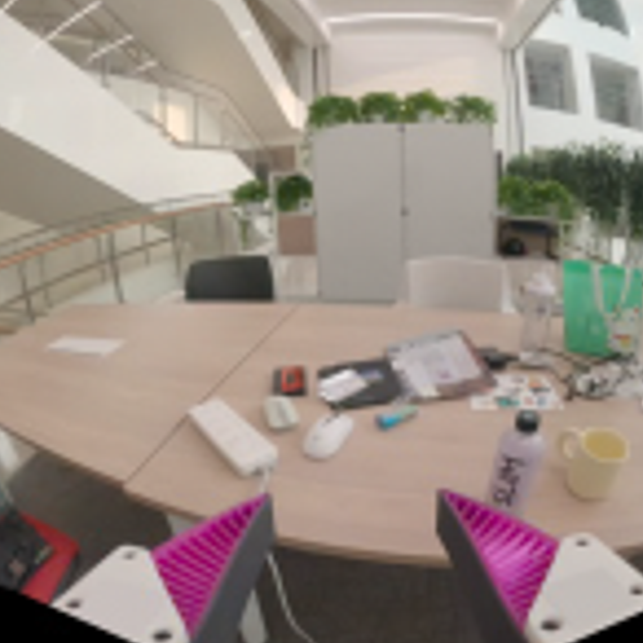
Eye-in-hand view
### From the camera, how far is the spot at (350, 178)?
about 10.2 ft

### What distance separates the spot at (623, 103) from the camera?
about 14.3 ft

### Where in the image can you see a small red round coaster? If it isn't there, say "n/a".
n/a

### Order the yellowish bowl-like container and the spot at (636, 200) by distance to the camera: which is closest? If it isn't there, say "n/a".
the yellowish bowl-like container

